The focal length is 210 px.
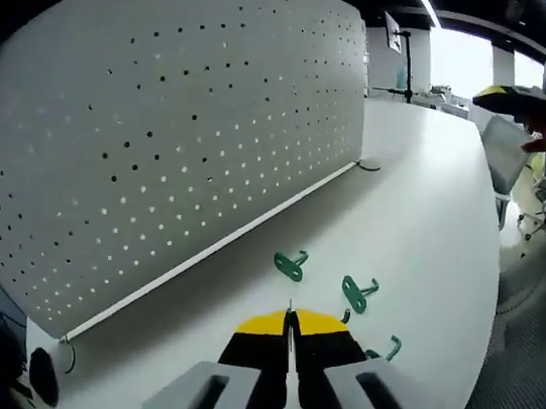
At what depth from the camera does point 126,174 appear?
7.06 inches

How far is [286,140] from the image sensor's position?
1.004 ft

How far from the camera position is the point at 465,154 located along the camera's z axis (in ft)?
1.64

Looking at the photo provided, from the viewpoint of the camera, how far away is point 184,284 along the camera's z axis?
0.25 m

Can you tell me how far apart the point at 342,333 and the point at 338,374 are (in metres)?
0.03

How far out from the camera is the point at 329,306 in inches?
7.98

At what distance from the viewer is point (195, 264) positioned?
273 millimetres

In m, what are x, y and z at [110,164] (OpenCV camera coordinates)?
(-0.161, -0.040, 0.163)

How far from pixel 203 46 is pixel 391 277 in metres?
0.34

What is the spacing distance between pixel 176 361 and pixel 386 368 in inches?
8.24

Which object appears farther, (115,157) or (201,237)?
(201,237)

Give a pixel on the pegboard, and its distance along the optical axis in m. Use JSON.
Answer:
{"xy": [165, 142], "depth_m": 0.196}

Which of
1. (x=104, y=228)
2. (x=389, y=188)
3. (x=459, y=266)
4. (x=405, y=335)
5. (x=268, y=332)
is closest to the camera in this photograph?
(x=268, y=332)

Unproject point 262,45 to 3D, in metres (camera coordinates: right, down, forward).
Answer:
(-0.017, -0.199, 0.214)

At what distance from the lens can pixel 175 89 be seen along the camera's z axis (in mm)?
178

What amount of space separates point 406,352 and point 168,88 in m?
0.35

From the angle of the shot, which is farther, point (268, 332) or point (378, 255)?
point (378, 255)

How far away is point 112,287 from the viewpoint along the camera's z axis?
19.8cm
